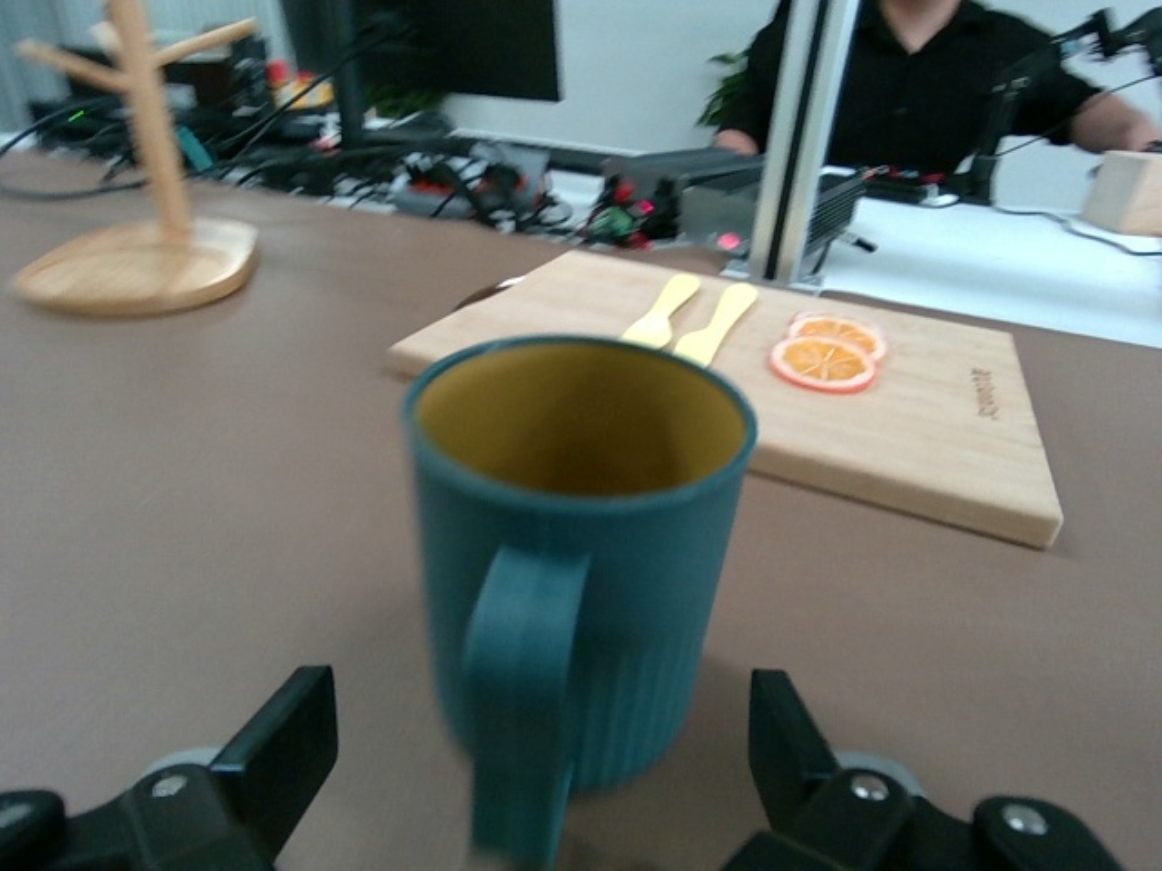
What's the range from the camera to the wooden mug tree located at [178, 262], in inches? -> 20.0
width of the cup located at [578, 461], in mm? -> 69
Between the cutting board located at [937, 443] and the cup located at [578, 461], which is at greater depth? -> cutting board
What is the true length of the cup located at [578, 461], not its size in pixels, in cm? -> 11.8
